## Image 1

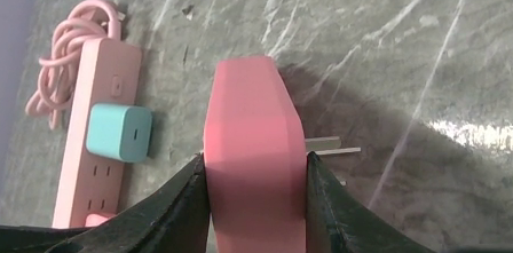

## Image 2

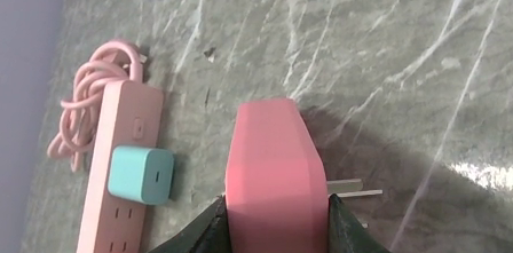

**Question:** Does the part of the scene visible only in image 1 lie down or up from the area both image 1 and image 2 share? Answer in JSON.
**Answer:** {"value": "down"}

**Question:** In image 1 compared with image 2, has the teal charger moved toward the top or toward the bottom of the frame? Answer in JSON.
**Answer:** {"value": "toward the top"}

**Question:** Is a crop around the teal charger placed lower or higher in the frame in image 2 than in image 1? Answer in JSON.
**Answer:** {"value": "lower"}

